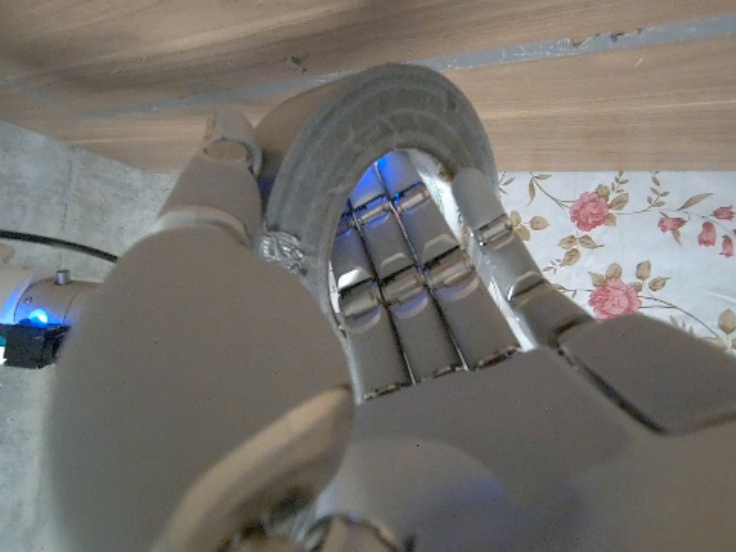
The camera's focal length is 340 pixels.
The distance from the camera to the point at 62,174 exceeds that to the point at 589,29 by 51.5 cm.
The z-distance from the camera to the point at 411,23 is 25.3 cm.
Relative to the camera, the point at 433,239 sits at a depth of 11.2 cm.
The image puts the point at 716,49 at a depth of 23.1 cm.
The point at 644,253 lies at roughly 46.2 cm from the camera.
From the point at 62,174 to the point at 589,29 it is 95.0 cm.
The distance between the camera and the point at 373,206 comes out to 12.1 cm.
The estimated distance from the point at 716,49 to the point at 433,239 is 27.7 cm.
